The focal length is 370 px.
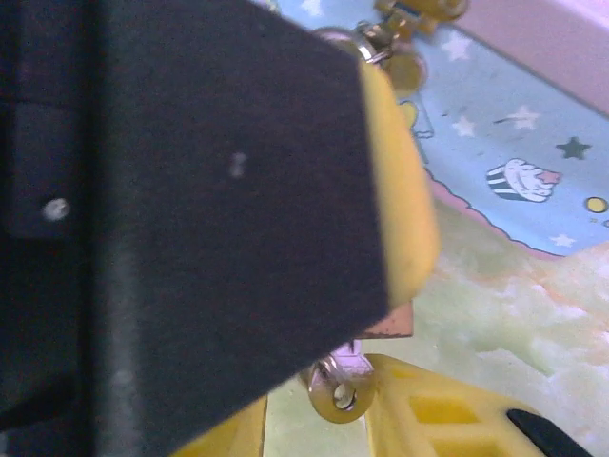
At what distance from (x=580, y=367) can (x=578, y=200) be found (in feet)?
0.224

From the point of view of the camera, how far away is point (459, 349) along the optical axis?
13.1 cm

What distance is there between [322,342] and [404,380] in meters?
0.040

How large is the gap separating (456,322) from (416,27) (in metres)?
0.098

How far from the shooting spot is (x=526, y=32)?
0.076 m

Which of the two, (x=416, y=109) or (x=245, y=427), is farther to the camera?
(x=416, y=109)

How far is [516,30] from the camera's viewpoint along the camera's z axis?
7.6 centimetres

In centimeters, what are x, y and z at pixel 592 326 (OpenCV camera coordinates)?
(10.6, 3.6, 13.6)

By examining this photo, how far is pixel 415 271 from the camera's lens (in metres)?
0.050

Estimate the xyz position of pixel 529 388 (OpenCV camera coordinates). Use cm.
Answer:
(7.8, 5.6, 12.9)

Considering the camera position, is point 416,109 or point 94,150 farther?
point 416,109

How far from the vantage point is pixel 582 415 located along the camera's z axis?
0.127 metres

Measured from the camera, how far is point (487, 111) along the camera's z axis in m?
0.093

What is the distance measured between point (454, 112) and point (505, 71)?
0.017m

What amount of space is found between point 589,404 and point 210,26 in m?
0.163

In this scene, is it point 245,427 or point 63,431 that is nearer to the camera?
point 63,431

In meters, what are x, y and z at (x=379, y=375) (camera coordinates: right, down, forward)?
(0.015, 0.030, 0.076)

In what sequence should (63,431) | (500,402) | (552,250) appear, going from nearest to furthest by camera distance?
(63,431), (500,402), (552,250)

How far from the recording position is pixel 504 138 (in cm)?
9.7

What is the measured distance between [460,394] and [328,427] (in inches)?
2.69

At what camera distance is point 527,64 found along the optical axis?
8.0 centimetres

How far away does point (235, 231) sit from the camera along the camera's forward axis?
0.040 m

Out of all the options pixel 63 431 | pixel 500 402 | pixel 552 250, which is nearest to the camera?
pixel 63 431
